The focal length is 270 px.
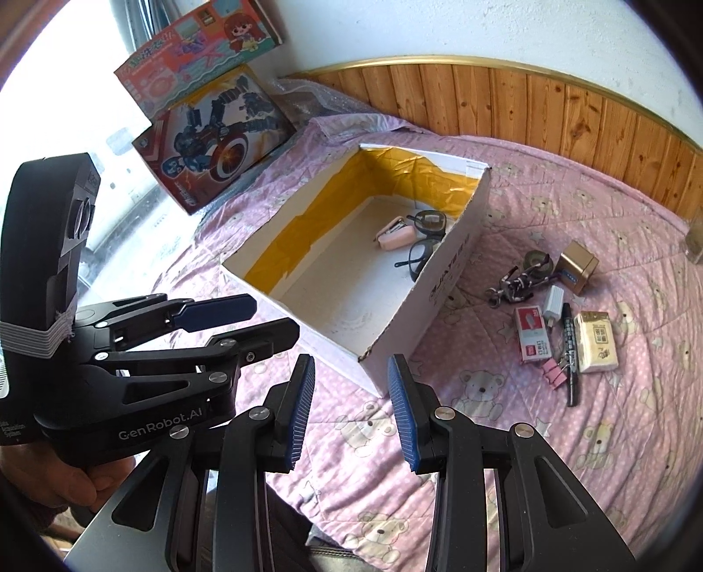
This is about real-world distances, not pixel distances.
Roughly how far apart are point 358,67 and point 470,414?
0.848 meters

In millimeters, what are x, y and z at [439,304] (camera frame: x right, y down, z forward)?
(105, 14, 301)

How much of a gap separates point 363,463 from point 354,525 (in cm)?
7.4

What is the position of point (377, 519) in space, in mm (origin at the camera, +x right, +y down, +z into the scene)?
(30, 230, 201)

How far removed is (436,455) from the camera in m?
0.064

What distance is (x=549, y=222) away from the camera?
0.362m

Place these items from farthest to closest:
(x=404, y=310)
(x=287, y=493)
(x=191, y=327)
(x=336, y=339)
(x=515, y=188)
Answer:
(x=515, y=188) > (x=336, y=339) > (x=287, y=493) > (x=404, y=310) > (x=191, y=327)

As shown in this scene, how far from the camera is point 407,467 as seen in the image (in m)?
0.230

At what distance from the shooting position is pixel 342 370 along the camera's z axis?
0.279 meters

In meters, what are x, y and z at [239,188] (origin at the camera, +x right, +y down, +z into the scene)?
(-0.305, -0.290, 0.677)

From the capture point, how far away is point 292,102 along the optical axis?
0.715 metres

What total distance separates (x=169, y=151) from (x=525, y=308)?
2.952 feet

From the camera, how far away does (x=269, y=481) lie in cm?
25.1

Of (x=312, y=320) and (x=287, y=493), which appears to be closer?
(x=287, y=493)

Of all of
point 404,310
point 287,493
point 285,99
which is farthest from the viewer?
point 285,99

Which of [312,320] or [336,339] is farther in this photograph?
[312,320]

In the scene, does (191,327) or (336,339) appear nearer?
(191,327)

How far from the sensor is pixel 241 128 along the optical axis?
679 mm

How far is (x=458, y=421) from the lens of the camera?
7.3 cm

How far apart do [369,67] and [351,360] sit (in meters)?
0.769

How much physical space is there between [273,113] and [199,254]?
522mm

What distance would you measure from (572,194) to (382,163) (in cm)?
39.8

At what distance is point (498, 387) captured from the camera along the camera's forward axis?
0.828 ft
